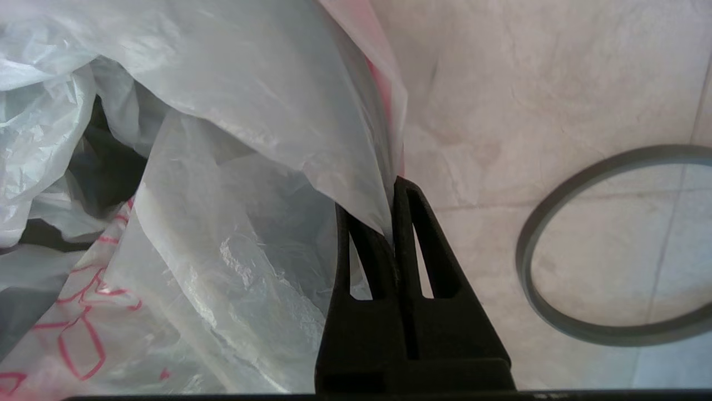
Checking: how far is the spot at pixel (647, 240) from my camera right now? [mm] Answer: Close to 384 mm.
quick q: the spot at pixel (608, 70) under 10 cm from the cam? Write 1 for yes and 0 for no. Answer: 0
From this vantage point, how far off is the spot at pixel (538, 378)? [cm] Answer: 50.9 cm.
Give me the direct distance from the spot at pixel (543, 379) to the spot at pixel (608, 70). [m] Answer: Straight line: 0.420 m.
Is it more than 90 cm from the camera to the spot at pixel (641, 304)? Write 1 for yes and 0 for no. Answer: 0
